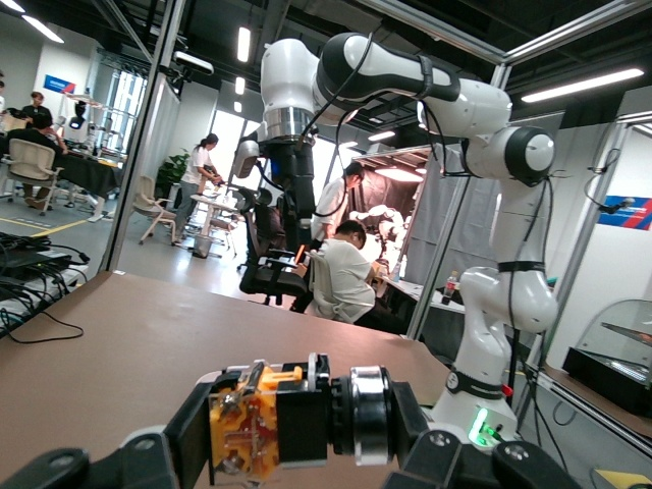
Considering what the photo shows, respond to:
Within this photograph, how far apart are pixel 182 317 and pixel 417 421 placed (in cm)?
113.9

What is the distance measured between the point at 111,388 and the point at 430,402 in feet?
2.543

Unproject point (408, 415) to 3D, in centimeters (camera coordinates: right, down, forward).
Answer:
(2.5, 5.4, 12.7)

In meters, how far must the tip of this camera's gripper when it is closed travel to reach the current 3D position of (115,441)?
0.576

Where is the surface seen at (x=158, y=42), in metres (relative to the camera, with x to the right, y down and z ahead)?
(-0.537, -0.649, 1.229)

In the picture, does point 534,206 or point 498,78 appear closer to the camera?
point 534,206

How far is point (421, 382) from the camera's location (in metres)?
1.191

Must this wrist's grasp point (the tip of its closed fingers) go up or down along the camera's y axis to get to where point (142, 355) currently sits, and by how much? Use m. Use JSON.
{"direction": "down", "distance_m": 0.172}

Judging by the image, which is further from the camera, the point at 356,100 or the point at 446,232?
the point at 446,232

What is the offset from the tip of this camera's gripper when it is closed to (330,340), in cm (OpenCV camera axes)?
(1.4, 24.7, 116.9)

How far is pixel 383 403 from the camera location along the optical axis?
5.61 inches

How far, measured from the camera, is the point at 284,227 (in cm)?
64.5

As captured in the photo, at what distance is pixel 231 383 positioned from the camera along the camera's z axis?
15.1 cm

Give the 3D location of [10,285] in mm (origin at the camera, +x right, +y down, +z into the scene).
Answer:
(-784, 90, 962)

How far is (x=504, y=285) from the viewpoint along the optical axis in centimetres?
89.6

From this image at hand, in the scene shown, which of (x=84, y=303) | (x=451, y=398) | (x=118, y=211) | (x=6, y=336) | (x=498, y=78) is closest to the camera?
(x=6, y=336)

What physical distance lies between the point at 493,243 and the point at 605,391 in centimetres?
135.3

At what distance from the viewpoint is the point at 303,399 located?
0.141 metres

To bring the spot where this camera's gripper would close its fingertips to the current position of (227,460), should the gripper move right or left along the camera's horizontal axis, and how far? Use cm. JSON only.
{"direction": "left", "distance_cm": 2.5}

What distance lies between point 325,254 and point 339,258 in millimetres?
101

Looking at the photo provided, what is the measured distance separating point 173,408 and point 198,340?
1.060ft

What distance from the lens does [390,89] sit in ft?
2.084

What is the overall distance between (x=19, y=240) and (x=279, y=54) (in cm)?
103.5

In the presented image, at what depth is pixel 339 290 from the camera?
2686 millimetres

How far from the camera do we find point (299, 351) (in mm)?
1160

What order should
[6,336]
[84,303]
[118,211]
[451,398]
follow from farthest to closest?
1. [118,211]
2. [84,303]
3. [451,398]
4. [6,336]

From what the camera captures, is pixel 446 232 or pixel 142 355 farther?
pixel 446 232
